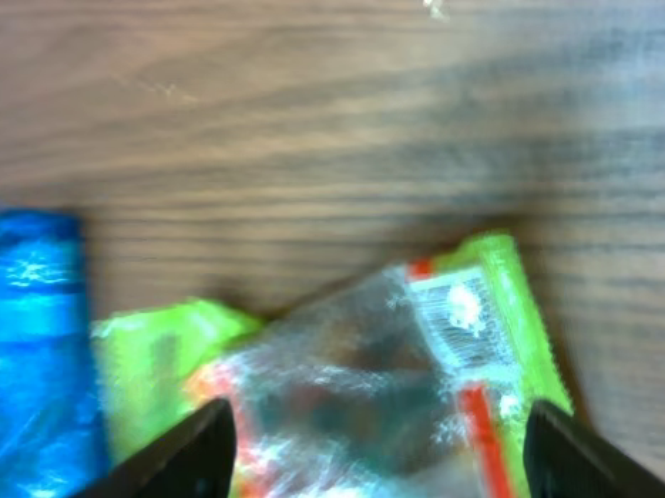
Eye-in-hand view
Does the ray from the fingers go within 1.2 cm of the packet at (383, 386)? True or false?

false

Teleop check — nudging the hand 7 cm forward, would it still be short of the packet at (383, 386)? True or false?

false

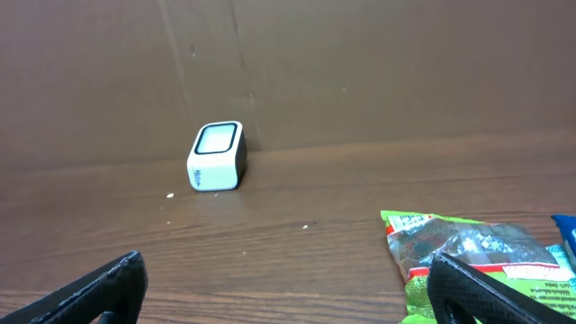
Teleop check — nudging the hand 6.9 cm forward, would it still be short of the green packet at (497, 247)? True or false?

true

